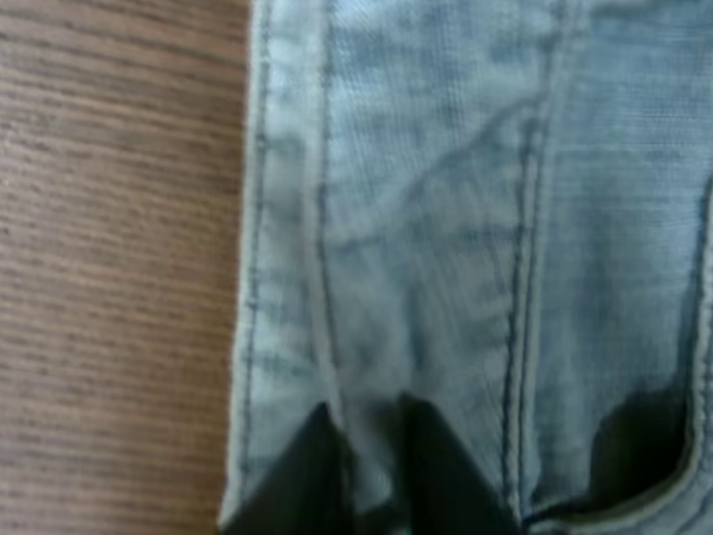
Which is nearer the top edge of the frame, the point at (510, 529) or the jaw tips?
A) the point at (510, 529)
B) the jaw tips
B
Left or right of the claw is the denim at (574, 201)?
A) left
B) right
B
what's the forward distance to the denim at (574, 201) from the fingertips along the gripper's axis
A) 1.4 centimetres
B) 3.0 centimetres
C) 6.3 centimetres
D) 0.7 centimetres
B
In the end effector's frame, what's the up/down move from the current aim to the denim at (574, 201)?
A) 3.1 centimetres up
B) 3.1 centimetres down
A
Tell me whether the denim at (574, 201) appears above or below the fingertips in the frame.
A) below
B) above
B
